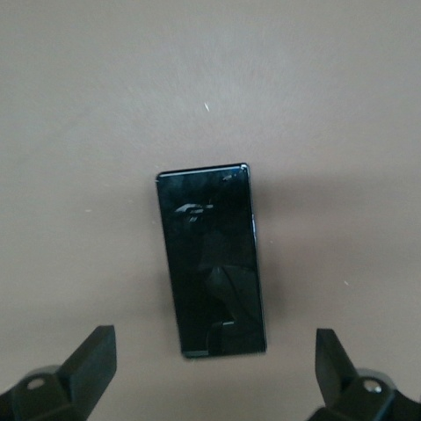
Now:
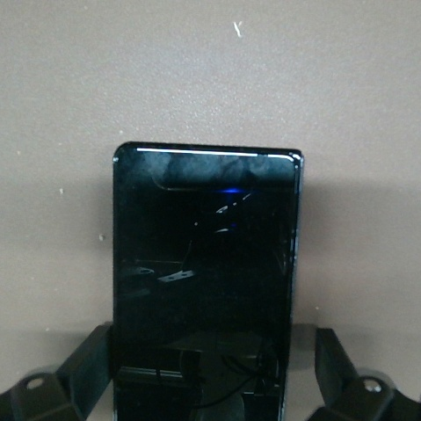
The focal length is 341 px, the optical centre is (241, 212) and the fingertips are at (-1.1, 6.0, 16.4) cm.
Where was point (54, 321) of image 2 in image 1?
[134, 270]
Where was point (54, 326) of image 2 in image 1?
[135, 273]
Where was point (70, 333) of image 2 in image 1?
[144, 276]
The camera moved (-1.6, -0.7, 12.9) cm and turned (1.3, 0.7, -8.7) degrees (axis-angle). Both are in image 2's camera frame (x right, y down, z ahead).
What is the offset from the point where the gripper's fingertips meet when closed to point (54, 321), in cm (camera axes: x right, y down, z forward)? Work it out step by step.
In image 1: (134, 270)
Lens distortion: small
With the camera's turn undone = (134, 270) rotated by (-1.3, -0.7, 8.7) degrees = (121, 261)
Shift in x = 121 − 54 = 67 px
Pixels from centre = 121 − 241 = -120 px
Depth = (focal length × move right − pixels from centre × move ahead) ÷ shift = (341 × (-1.6) − (-120) × 12.9) ÷ 67 = (-545.6 − (-1548)) ÷ 67 = 1002.4 ÷ 67 = 15.0 cm
Right of the camera = (x − centre x) × depth ÷ focal length = (54 − 241) × 15.0 ÷ 341 = -8.2 cm
Down from the camera = (y − centre y) × depth ÷ focal length = (321 − 212) × 15.0 ÷ 341 = 4.8 cm
Offset = (right, down, depth) − fingertips = (-8.2, 4.8, 15.0) − (-1.1, 6.0, 16.4) = (-7.1, -1.2, -1.4) cm
Would closing now pinch that exact spot? no
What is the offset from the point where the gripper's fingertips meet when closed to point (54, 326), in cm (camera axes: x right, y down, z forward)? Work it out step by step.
In image 1: (135, 273)
Lens distortion: small
With the camera's turn undone = (135, 273) rotated by (-1.3, -0.7, 8.7) degrees = (121, 264)
Shift in x = 121 − 54 = 67 px
Pixels from centre = 121 − 241 = -120 px
Depth = (focal length × move right − pixels from centre × move ahead) ÷ shift = (341 × (-1.6) − (-120) × 12.9) ÷ 67 = (-545.6 − (-1548)) ÷ 67 = 1002.4 ÷ 67 = 15.0 cm
Right of the camera = (x − centre x) × depth ÷ focal length = (54 − 241) × 15.0 ÷ 341 = -8.2 cm
Down from the camera = (y − centre y) × depth ÷ focal length = (326 − 212) × 15.0 ÷ 341 = 5.0 cm
Offset = (right, down, depth) − fingertips = (-8.2, 5.0, 15.0) − (-1.1, 6.0, 16.4) = (-7.1, -1.0, -1.4) cm
Would closing now pinch that exact spot? no
